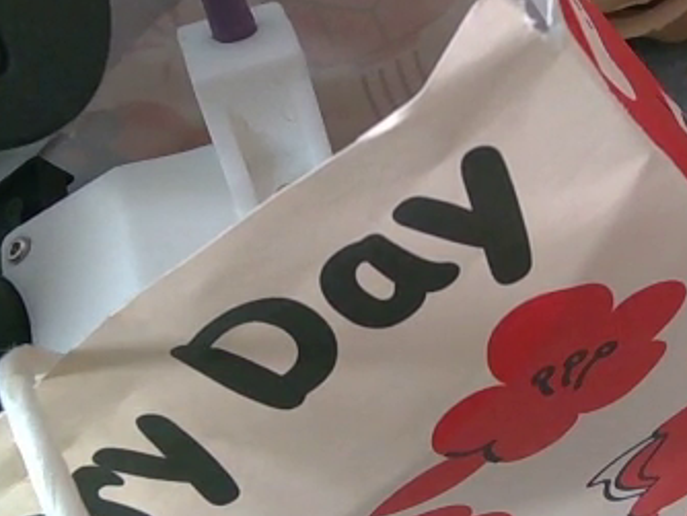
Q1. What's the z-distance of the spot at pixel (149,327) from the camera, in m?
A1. Somewhere near 0.093 m.

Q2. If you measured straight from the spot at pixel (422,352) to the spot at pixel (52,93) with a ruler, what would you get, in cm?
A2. Somewhere around 5.0 cm.

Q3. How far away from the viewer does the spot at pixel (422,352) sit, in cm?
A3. It's roughly 10.1 cm from the lens.

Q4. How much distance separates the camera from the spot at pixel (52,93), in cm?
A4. The spot at pixel (52,93) sits about 7.8 cm away.

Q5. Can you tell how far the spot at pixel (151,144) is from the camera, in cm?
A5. I'd estimate 19.2 cm.

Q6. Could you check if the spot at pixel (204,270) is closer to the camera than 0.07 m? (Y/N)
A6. N

